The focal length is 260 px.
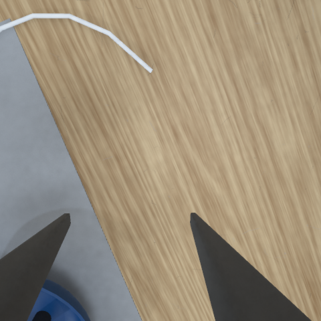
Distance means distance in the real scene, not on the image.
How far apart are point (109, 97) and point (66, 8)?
82mm

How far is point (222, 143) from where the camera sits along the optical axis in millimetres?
242

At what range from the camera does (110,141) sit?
24.0 centimetres

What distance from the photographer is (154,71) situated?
0.227 m

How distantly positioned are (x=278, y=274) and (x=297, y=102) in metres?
0.173

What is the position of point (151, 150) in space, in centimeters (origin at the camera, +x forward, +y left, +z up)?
(24.3, 0.9, 0.9)

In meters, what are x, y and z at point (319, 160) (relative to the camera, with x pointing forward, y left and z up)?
(0.247, -0.147, 0.000)

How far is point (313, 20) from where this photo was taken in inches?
8.73

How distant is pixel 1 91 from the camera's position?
0.744ft

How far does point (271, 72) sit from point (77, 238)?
24.1 cm

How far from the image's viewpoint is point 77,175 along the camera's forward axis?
0.804 feet

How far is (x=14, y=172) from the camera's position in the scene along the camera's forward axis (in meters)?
0.243

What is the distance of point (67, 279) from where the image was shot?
0.884ft

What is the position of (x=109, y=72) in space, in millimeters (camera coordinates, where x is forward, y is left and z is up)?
(227, 45, 79)

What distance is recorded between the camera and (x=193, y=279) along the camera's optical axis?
27.3 cm

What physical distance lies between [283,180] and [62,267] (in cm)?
24.0
